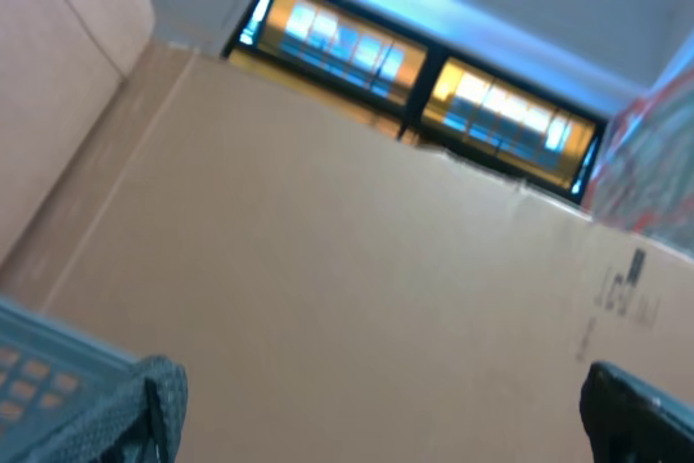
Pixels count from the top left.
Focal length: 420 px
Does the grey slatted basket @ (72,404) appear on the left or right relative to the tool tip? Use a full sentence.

In this image, the grey slatted basket @ (72,404) sits on the gripper's left.

